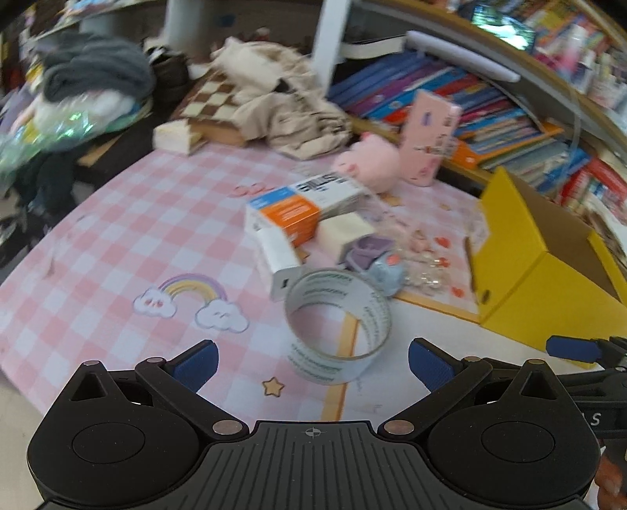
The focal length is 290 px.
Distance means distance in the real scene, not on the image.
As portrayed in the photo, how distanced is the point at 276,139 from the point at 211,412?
457 millimetres

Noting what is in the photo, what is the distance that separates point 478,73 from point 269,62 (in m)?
0.409

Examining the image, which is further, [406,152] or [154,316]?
[406,152]

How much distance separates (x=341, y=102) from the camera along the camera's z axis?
0.546 metres

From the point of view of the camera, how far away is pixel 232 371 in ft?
0.677

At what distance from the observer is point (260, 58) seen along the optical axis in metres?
0.379

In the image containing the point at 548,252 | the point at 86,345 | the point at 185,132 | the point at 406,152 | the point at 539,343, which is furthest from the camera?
the point at 406,152

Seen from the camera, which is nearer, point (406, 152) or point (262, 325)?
point (262, 325)

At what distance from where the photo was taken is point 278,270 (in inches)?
9.09

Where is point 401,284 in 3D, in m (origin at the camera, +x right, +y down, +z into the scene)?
(0.085, 0.013, 0.277)

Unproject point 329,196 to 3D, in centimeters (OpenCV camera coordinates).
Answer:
(1.6, -8.2, 31.6)

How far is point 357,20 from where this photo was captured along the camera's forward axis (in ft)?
1.514

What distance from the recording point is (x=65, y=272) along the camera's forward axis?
0.220m

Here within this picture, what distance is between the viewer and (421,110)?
1.305 feet

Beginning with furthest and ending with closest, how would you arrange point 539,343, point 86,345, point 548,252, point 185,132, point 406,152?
point 406,152, point 185,132, point 539,343, point 548,252, point 86,345

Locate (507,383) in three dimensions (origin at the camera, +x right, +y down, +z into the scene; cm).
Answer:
(6.4, 3.7, 7.7)

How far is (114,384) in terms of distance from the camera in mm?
69

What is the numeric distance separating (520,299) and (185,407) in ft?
1.059

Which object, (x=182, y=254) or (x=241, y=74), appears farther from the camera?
(x=241, y=74)

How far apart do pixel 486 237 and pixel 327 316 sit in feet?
0.755

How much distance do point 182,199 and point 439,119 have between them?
0.398 meters

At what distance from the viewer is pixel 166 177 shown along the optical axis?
351mm

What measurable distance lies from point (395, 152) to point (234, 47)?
308 mm
